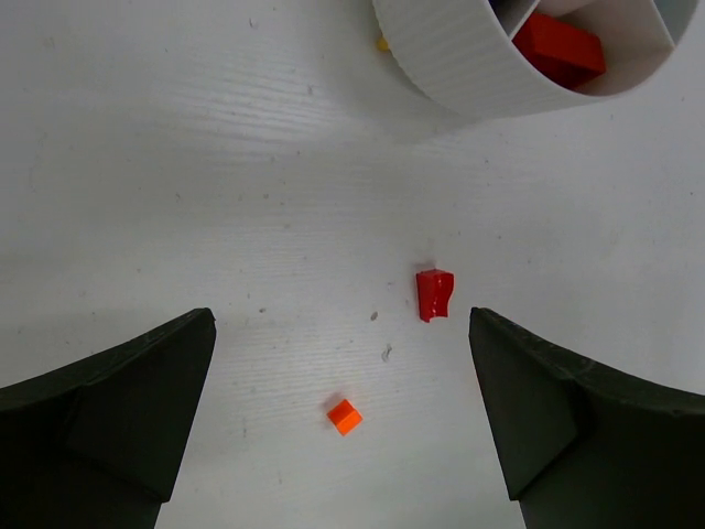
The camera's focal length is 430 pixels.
Does moving the small orange lego @ 344,416 a short way to the right in the image take it farther from the red brick @ 563,49?
No
Is it true that the red brick @ 563,49 is anywhere but the left half of the image?
Yes
To close up the packing gap between the gripper and the red lego @ 434,293, which direction should the red lego @ 434,293 be pushed, as seen from the camera, right or left?
Left
